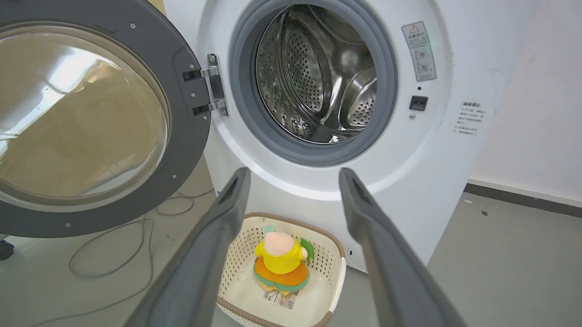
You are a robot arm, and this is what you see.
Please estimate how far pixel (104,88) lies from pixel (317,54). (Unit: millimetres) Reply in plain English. Straight-line distance, pixel (104,88) to pixel (317,54): 613 mm.
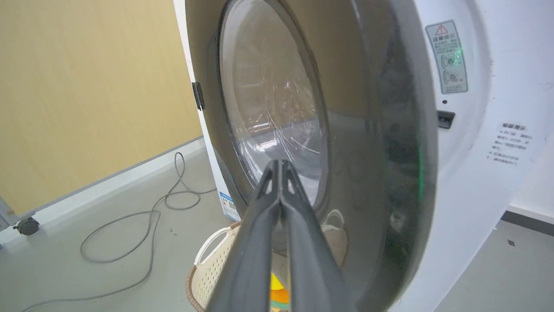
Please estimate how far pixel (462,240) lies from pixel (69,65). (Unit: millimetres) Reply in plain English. Straight-line distance, pixel (462,240) to pixel (69,65): 1198 mm.
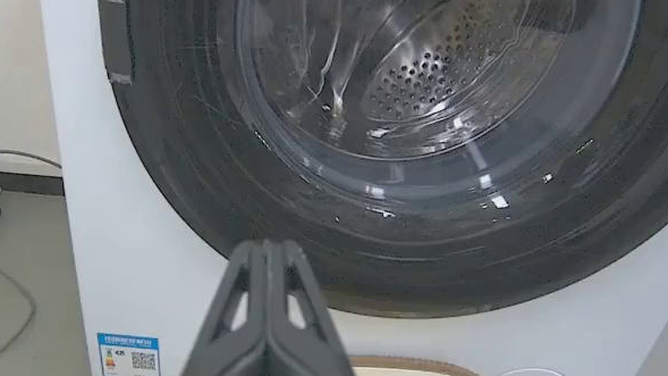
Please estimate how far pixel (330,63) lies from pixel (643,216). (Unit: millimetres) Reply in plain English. Straight-line distance, pixel (330,63) to pixel (643,216): 298 mm.
